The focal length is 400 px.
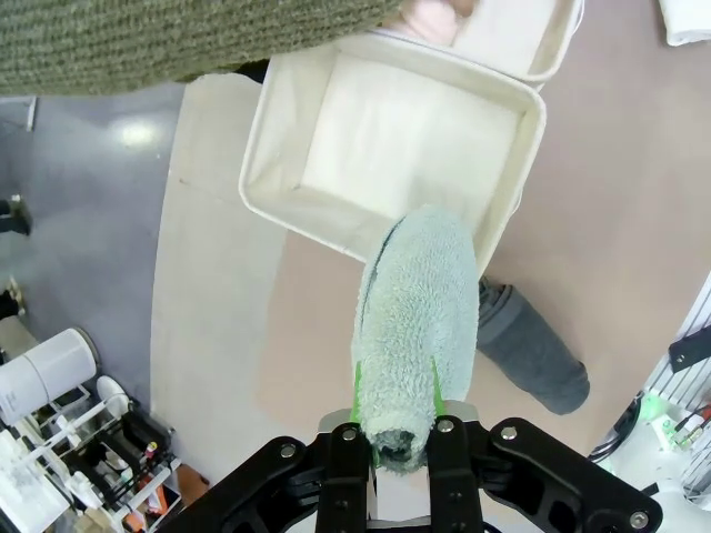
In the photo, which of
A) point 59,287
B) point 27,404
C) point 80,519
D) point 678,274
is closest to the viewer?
point 678,274

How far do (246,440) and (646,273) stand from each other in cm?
216.6

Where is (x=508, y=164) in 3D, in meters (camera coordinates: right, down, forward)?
(0.184, -0.126, 0.445)

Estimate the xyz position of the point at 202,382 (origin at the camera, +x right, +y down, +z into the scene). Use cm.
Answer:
(-83.4, 61.8, 206.8)

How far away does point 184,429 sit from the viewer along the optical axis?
2.307 metres

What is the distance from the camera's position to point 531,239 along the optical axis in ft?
1.582

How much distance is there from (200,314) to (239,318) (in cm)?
24.7

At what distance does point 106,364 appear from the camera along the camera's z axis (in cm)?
245.5

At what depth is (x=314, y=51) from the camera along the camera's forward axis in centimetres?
42.5

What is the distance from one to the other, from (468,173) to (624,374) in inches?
14.76

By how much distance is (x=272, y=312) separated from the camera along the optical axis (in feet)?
2.127

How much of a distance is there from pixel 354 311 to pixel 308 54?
36.2 cm

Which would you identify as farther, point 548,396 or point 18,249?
point 18,249

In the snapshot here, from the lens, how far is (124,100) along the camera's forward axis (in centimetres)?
168.9

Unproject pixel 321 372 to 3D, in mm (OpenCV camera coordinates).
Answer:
(-53, 169, 655)

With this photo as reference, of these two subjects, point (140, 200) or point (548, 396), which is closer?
point (548, 396)

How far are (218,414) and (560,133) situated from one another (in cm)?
220.6

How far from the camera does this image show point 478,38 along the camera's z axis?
1.388 ft

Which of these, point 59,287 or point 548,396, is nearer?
point 548,396

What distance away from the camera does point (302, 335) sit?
644 millimetres

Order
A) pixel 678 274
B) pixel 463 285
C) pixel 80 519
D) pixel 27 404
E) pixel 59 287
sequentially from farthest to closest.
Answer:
1. pixel 59 287
2. pixel 27 404
3. pixel 80 519
4. pixel 678 274
5. pixel 463 285

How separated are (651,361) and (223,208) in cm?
159.8

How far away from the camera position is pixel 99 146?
72.41 inches
